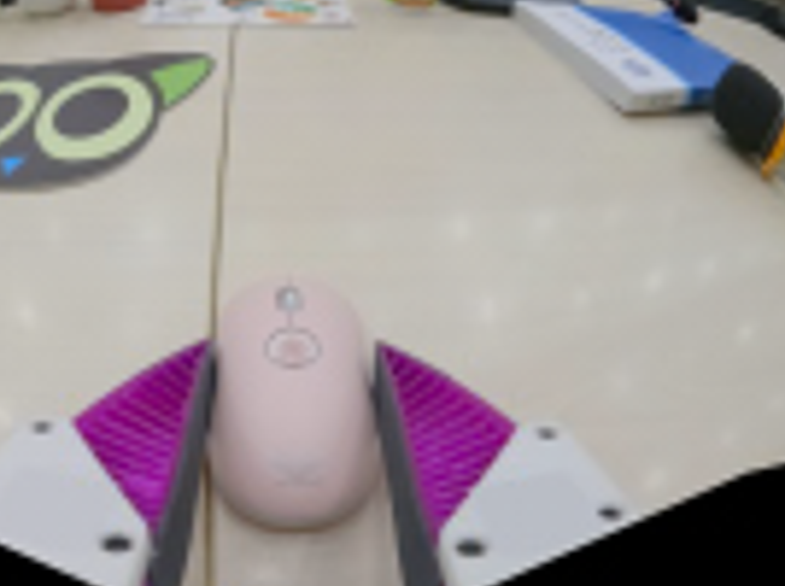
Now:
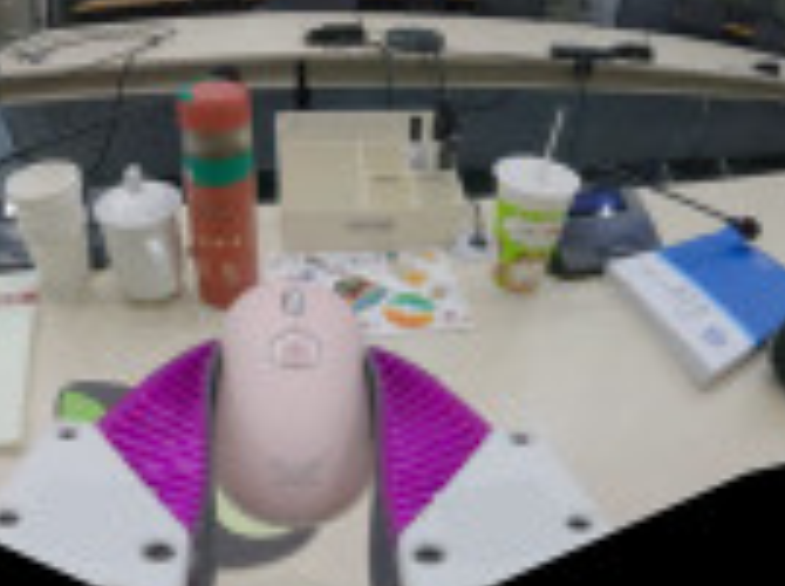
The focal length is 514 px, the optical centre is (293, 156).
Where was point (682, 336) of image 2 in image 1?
[597, 60]
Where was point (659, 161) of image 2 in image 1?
hidden
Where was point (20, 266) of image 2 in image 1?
out of view
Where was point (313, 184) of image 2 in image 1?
out of view
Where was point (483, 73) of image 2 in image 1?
out of view
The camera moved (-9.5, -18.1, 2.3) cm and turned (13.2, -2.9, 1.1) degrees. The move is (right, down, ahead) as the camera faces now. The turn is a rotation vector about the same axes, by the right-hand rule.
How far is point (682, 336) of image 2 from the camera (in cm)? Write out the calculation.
Same point in image 1: (597, 60)
Lens distortion: too large to triangulate
Depth ≈ 37.1 cm
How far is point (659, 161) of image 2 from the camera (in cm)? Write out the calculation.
Same point in image 1: hidden, so can't triangulate
Depth ≈ 230.4 cm
